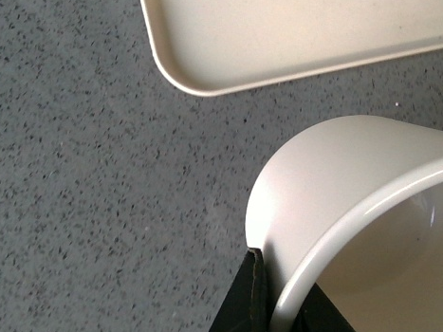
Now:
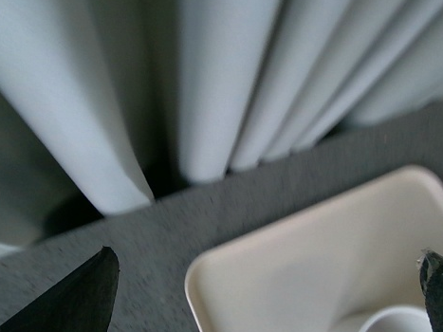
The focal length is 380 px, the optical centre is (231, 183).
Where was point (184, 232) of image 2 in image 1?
out of view
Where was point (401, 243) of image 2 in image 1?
out of view
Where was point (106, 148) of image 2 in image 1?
out of view
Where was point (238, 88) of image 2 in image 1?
out of view
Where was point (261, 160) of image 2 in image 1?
out of view
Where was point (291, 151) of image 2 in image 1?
out of view
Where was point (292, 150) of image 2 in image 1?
out of view
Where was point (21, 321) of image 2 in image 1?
on the gripper
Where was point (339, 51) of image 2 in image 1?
out of view
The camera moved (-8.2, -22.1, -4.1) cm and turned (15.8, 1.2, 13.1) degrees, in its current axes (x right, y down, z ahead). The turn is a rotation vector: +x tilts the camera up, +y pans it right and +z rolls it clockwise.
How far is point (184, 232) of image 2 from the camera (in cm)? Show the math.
In image 1: out of view, so can't triangulate
Estimated depth ≈ 35.6 cm
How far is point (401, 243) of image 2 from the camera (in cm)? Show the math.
In image 1: out of view, so can't triangulate
Estimated depth ≈ 37.4 cm
